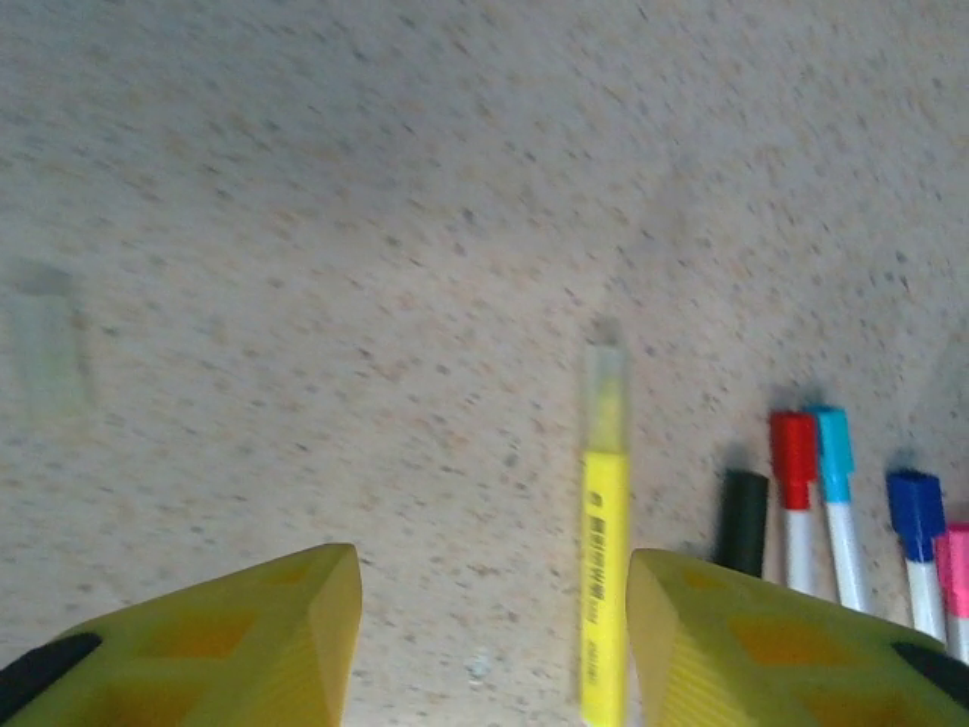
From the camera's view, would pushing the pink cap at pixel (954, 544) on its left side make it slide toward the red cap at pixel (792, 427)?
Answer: no
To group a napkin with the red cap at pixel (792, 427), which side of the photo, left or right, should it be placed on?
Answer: right
